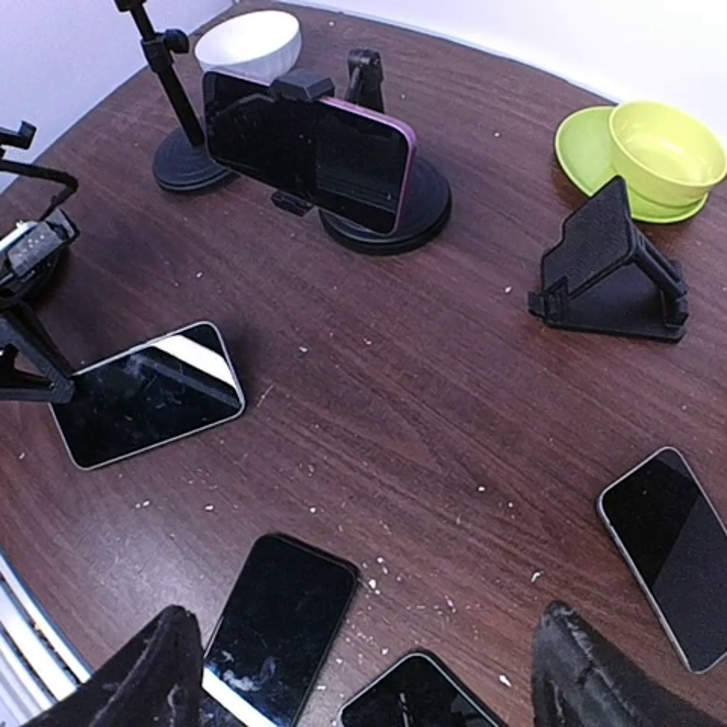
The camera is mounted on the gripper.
Bucketing x into two bins where bin 0 is the left half, which does the black wedge stand at (588, 265) fall in, column 0 or column 1?
column 1
Which side edge of the frame is the black wedge stand at (588, 265) farthest from: left or right?
left
